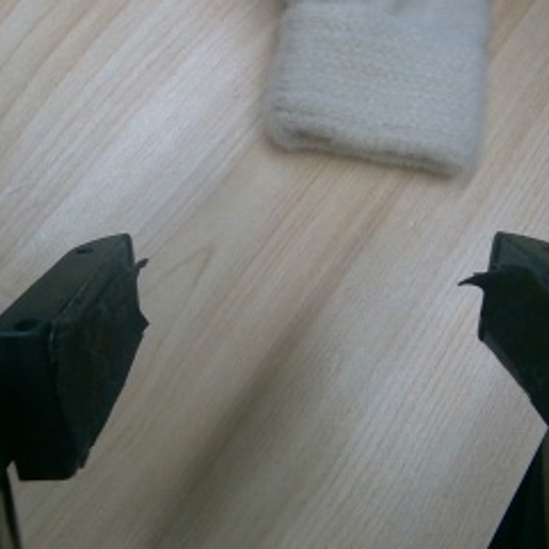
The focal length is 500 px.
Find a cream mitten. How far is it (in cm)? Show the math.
Pixel: (374, 94)
Edges: (271, 77), (484, 89)
Apparent size = √((484 - 271)² + (89 - 77)²) = 213 px
Real size ≈ 7.8 cm
Distance = focal length · real size / apparent size = 500 · 7.8 / 213 = 18.3 cm
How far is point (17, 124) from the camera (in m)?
0.17
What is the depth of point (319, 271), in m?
0.17
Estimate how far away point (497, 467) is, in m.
0.15
